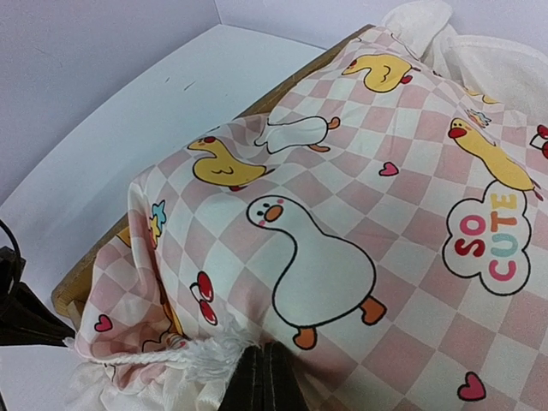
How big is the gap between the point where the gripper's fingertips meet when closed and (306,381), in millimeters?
18

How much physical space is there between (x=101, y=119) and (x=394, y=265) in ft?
1.719

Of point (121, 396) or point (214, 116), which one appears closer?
point (121, 396)

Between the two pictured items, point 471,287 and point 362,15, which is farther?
point 362,15

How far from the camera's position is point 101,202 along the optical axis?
34.7 centimetres

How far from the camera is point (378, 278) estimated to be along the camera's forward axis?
0.364 ft

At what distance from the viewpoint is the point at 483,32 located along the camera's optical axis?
238 millimetres

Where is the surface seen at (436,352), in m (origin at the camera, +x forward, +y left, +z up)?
(0.088, -0.063, -0.054)

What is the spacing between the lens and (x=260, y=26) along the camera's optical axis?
1.695ft

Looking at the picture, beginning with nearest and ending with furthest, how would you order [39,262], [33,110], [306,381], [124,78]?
[306,381], [39,262], [33,110], [124,78]

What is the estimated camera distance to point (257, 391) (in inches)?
2.69

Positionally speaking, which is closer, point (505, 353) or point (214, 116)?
point (505, 353)

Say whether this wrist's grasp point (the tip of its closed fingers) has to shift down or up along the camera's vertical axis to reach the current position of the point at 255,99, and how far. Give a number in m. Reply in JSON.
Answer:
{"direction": "up", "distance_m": 0.200}

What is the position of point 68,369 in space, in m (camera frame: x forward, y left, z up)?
(0.235, 0.218, -0.178)

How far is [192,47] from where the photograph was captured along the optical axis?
20.73 inches

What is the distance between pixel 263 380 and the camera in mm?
71

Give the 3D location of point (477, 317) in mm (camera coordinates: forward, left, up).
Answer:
(91, -83, -44)

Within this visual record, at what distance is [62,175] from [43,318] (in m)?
0.271

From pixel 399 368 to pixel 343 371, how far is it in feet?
0.068

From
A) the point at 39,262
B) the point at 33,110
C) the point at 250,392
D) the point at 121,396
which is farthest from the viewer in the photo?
the point at 33,110

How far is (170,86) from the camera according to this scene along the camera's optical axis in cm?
45.8

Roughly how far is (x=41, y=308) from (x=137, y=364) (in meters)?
0.172

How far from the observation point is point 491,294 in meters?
0.095

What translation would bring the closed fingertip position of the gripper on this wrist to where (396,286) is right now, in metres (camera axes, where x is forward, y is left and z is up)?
(0.015, -0.053, 0.020)

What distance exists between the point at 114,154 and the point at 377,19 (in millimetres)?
427

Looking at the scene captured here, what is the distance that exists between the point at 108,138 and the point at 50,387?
370 millimetres

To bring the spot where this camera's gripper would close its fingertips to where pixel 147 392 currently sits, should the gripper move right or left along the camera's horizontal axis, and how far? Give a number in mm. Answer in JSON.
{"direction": "left", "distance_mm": 64}
